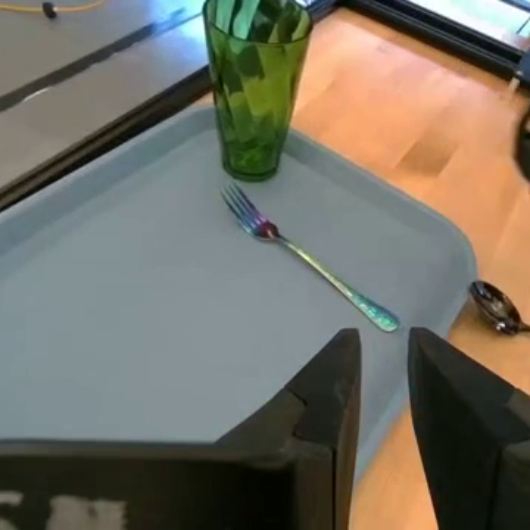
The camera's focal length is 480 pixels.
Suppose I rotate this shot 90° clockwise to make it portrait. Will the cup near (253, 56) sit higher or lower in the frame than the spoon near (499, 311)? higher
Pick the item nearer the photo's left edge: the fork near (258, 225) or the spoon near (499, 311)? the fork
